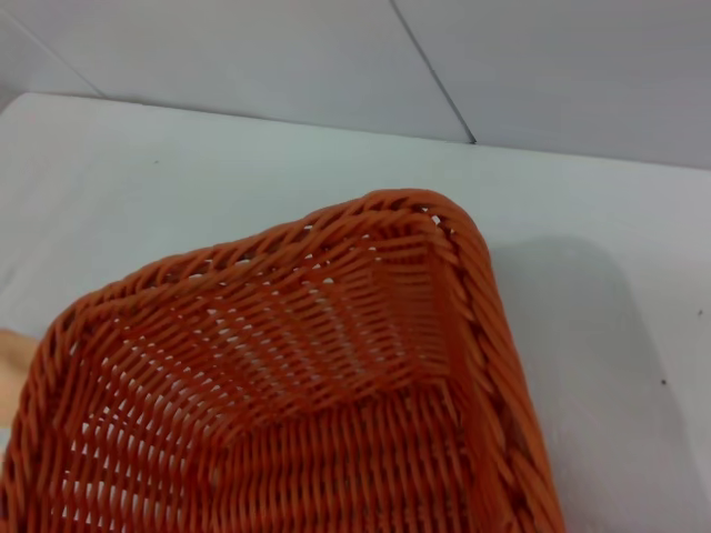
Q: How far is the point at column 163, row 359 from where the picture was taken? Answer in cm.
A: 29.8 centimeters
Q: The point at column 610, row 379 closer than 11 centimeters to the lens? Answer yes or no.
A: no
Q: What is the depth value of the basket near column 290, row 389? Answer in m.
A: 0.315 meters
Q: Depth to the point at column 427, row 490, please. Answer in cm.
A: 27.3 centimeters
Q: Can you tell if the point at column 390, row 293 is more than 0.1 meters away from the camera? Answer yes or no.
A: yes
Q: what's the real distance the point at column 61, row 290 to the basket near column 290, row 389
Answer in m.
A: 0.261 meters
